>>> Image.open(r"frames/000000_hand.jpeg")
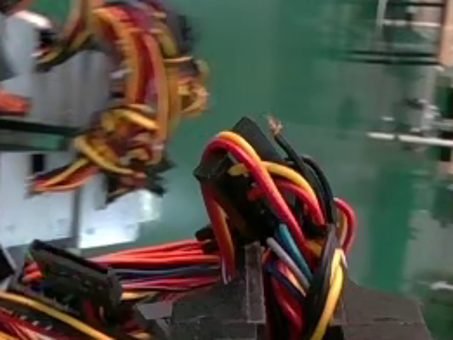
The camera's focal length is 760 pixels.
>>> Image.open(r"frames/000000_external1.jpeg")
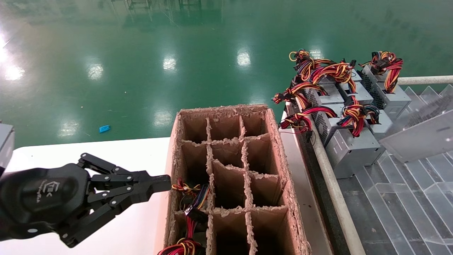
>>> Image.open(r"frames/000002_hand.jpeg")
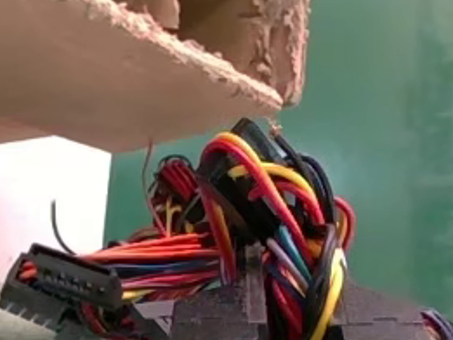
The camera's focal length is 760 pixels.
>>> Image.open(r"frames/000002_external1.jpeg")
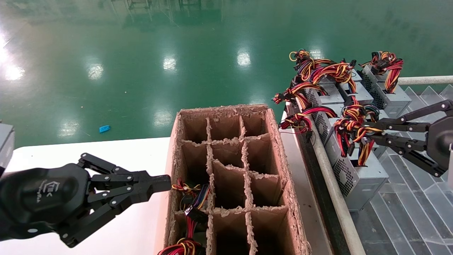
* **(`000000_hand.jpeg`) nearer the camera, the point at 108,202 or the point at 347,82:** the point at 108,202
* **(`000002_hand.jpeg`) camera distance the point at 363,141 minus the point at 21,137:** 1.7 m
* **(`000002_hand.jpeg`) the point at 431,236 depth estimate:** 2.6 m
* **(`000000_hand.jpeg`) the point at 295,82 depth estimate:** 2.7 m
